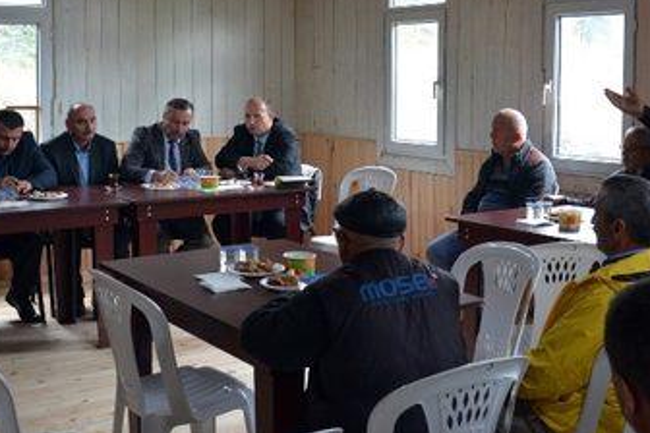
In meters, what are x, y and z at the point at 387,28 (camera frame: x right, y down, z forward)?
(0.44, -1.33, 6.99)

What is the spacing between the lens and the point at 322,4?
301 inches

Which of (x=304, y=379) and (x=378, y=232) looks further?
(x=304, y=379)

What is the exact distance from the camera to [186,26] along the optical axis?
7.47 m

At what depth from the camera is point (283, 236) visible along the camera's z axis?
20.1ft

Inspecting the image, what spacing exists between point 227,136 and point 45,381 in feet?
11.1

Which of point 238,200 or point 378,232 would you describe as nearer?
point 378,232

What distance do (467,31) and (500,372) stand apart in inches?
170

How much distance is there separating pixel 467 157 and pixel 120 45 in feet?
8.73

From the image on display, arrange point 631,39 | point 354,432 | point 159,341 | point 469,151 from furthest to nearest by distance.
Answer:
point 469,151
point 631,39
point 159,341
point 354,432

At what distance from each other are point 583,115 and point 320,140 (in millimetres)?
2627

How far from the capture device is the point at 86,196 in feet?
17.7

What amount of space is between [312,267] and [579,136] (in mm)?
2826

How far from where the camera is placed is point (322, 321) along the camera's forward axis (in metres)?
2.34

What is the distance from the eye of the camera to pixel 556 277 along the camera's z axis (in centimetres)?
372

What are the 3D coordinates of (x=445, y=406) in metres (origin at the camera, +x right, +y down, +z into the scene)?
(0.27, 0.42, 2.25)

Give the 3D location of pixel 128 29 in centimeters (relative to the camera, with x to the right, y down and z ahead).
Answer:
(-142, -135, 724)

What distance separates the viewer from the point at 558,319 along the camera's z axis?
8.44 feet

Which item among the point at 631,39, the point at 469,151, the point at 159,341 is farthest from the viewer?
the point at 469,151

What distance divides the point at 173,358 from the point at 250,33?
17.2 ft

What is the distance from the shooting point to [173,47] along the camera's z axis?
7.44 m

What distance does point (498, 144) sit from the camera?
17.7 feet

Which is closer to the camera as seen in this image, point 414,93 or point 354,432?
point 354,432
